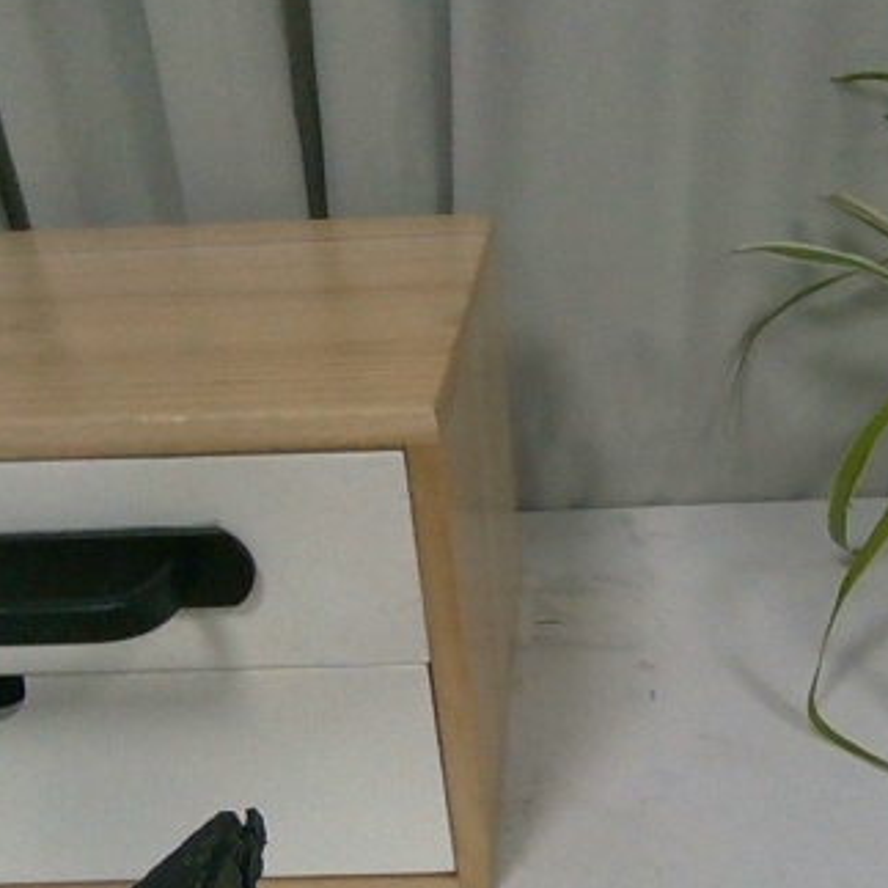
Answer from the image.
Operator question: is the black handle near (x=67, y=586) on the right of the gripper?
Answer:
no
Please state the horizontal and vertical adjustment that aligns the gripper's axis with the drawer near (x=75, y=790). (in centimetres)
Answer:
Go 19.2cm to the left and 20.4cm down.
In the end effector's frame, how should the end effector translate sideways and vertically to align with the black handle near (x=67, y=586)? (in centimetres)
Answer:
It's 16.2cm to the left and 10.2cm down.
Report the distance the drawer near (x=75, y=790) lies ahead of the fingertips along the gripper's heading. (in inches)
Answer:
Approx. 9.2in.
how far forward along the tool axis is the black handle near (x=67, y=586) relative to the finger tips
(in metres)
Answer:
That'd be 0.211m.
